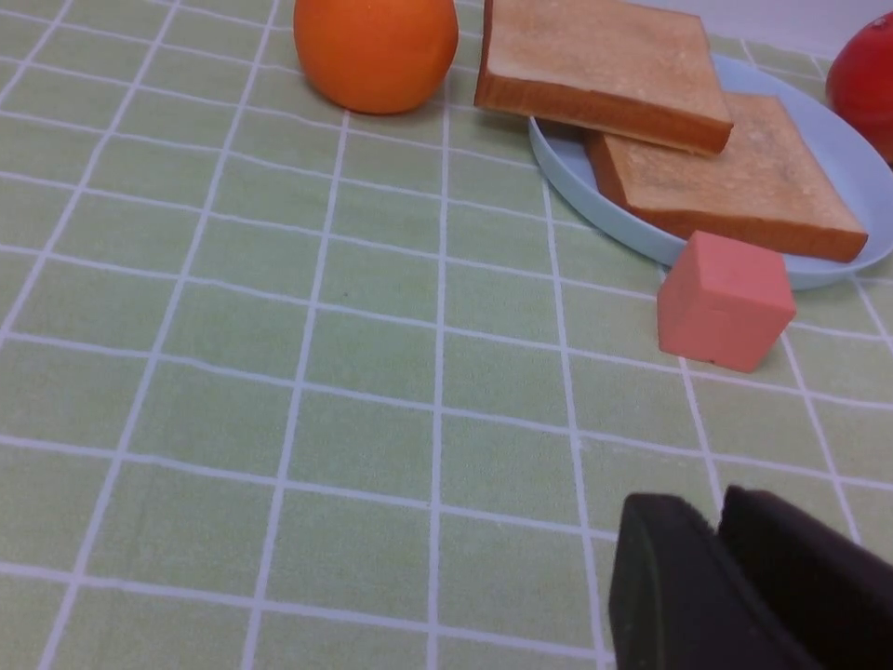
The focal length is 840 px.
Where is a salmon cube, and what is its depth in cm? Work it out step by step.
Pixel: (722, 298)
Edges: (661, 285), (791, 321)
Span in pixels = sqrt((791 - 661)^2 + (321 - 285)^2) = 135 px
Actual span: about 4.9 cm
Distance = focal length * actual span / span in pixels = 840 * 4.9 / 135 = 30.5 cm
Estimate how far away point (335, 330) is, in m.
0.300
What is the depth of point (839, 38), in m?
0.546
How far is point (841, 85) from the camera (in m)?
0.443
